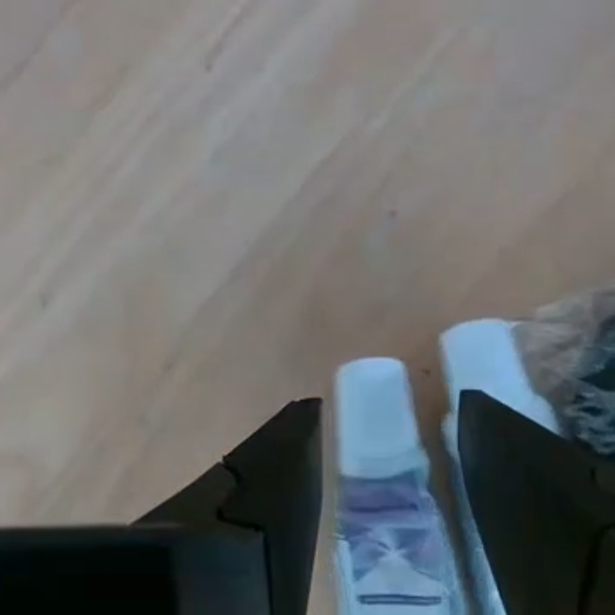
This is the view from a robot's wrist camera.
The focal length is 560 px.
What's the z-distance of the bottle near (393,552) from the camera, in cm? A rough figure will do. Approximately 12 cm.
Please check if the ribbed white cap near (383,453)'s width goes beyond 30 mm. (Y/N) N.
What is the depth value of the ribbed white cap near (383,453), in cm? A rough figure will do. Approximately 12 cm.
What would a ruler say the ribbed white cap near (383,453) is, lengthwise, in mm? Approximately 25 mm.
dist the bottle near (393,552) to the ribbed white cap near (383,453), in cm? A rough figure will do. Approximately 2 cm.
